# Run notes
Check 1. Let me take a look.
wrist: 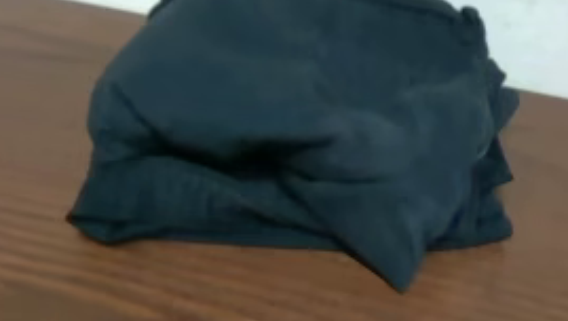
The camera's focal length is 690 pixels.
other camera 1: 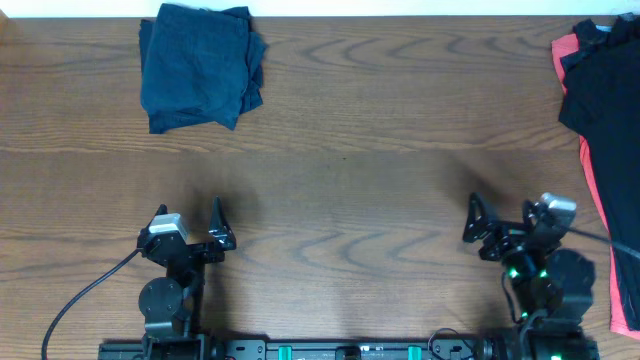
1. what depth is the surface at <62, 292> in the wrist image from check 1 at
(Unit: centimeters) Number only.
33.6
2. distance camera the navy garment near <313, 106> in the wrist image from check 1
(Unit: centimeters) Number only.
36.4
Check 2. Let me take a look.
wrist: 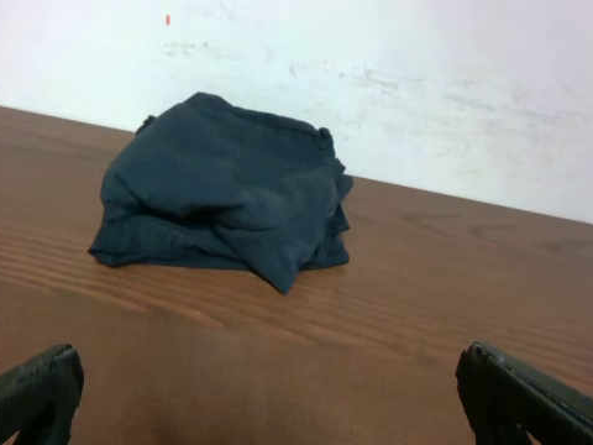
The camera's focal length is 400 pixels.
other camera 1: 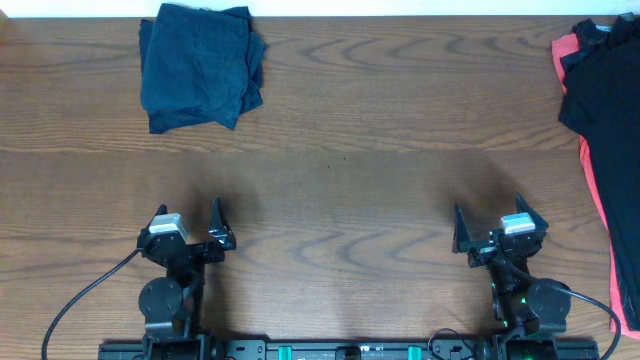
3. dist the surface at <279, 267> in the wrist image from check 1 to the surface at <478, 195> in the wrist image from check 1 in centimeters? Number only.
12.6
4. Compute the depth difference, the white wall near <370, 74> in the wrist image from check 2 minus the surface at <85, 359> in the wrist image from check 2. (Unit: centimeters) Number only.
28.4
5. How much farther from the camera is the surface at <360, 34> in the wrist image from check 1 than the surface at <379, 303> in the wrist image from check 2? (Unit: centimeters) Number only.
8.9
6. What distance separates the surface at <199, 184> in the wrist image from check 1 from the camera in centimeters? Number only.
36.6
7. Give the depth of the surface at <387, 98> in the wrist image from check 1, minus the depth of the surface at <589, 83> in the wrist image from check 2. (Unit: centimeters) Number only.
-14.6
